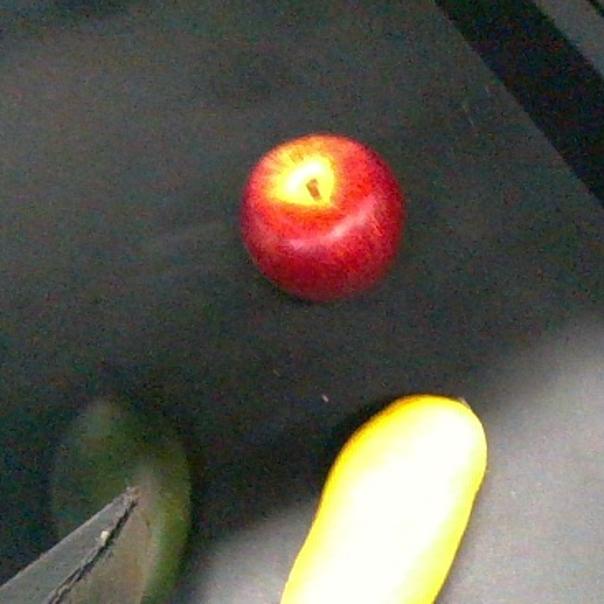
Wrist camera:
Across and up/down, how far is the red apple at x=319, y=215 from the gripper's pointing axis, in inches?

0.9 in left and 1.0 in down

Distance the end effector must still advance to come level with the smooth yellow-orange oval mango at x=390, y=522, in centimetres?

11.8 cm

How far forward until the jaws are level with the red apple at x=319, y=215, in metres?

0.220 m

